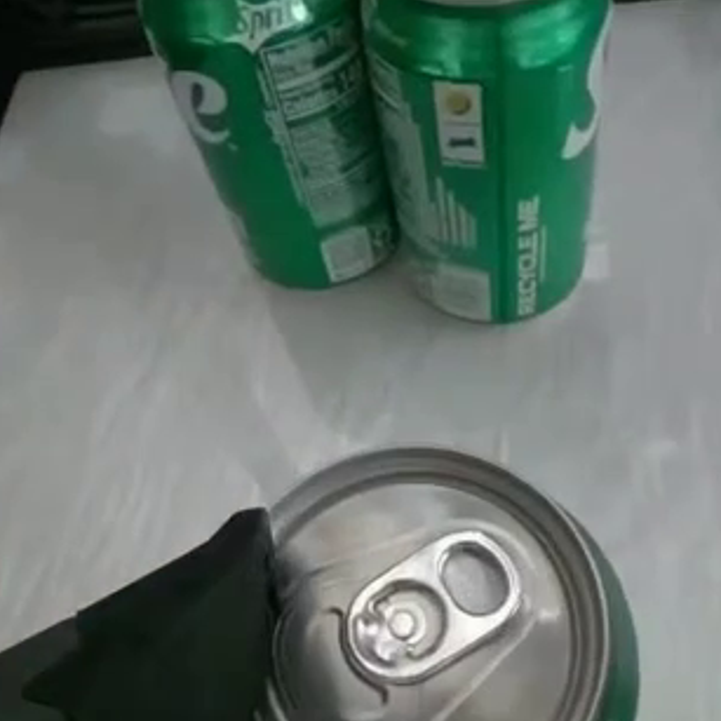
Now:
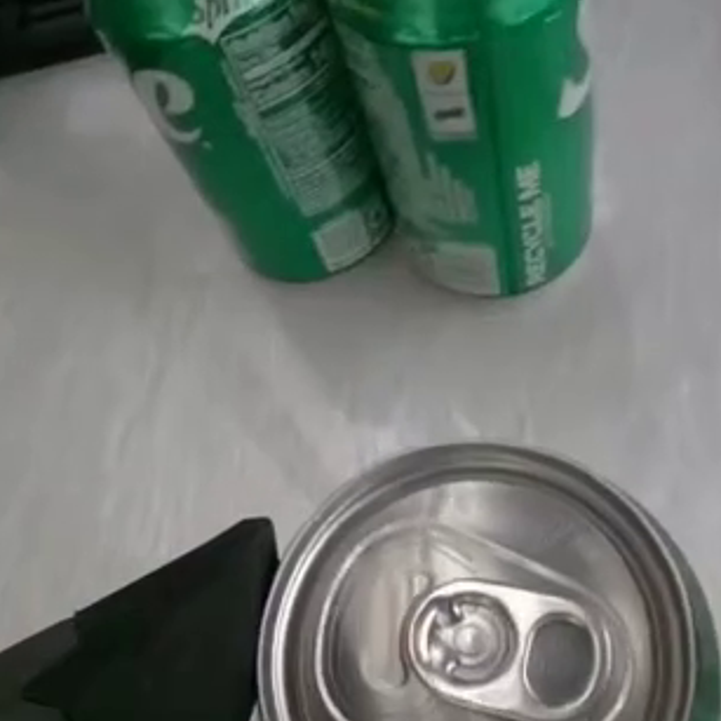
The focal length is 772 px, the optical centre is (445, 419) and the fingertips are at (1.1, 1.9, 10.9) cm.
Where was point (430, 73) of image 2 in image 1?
[449, 104]
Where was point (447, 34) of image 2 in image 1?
[467, 69]
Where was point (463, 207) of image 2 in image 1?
[465, 233]
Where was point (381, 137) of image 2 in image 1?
[396, 159]
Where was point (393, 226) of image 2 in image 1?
[397, 246]
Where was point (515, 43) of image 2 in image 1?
[528, 85]
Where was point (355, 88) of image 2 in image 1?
[377, 110]
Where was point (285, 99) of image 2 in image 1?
[311, 113]
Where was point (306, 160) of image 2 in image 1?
[323, 173]
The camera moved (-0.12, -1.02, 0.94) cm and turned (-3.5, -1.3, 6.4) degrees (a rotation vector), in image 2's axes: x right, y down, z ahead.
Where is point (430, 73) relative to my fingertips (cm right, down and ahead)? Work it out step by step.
In image 1: (449, 104)
Lens distortion: small
Without the rotation = (449, 104) rotated by (3.5, 1.3, -6.4) degrees = (428, 48)
Parallax in y = 48 - 73 = -25 px
Pixels from centre = 48 - 419 = -371 px
Depth = (focal length · move down - pixels from centre · move ahead) / parallax = (772 · (-1.02) - (-371) · 0.94) / (-25) = (-787.44 - (-348.74)) / (-25) = -438.7 / (-25) = 17.5 cm
Right of the camera = (x - centre x) · depth / focal length = (430 - 445) · 17.5 / 772 = -0.3 cm
Down from the camera = (y - centre y) · depth / focal length = (73 - 419) · 17.5 / 772 = -7.8 cm
From the fingertips = (right, down, depth) - fingertips = (-0.3, -7.8, 17.5) - (1.1, 1.9, 10.9) = (-1.4, -9.7, 6.6) cm
Between the fingers? no
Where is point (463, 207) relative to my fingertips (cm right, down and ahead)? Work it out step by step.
In image 1: (465, 233)
Lens distortion: small
Without the rotation = (465, 233) rotated by (3.5, 1.3, -6.4) degrees = (459, 180)
Parallax in y = 180 - 207 = -27 px
Pixels from centre = 180 - 419 = -239 px
Depth = (focal length · move down - pixels from centre · move ahead) / parallax = (772 · (-1.02) - (-239) · 0.94) / (-27) = (-787.44 - (-224.66)) / (-27) = -562.78 / (-27) = 20.8 cm
Right of the camera = (x - centre x) · depth / focal length = (463 - 445) · 20.8 / 772 = 0.5 cm
Down from the camera = (y - centre y) · depth / focal length = (207 - 419) · 20.8 / 772 = -5.7 cm
From the fingertips = (right, down, depth) - fingertips = (0.5, -5.7, 20.8) - (1.1, 1.9, 10.9) = (-0.6, -7.6, 9.9) cm
Between the fingers? no
